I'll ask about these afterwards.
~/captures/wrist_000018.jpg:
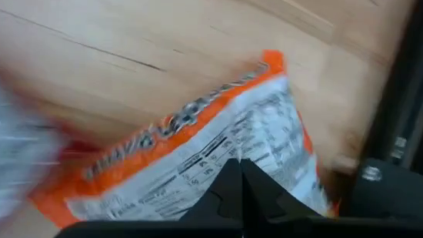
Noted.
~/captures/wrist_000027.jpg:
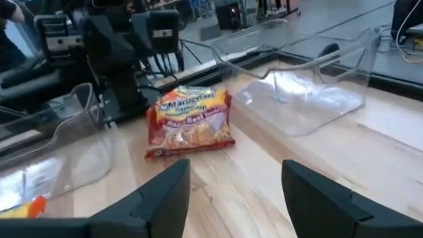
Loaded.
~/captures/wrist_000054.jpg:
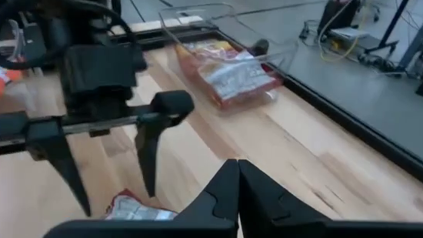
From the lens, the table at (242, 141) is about thirty-nine centimetres away.
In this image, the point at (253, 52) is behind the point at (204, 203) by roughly fifty-one centimetres.
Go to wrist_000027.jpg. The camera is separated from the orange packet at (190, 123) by forty-one centimetres.
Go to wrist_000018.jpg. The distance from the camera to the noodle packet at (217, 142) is fourteen centimetres.
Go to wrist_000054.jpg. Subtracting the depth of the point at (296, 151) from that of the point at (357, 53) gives two hundred twenty-three centimetres.
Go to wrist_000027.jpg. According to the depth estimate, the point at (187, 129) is forty centimetres from the camera.
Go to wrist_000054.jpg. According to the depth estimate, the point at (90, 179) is thirty-two centimetres from the camera.
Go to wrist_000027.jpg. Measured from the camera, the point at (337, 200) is seven centimetres away.
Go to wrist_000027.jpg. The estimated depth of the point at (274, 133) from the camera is thirty-nine centimetres.
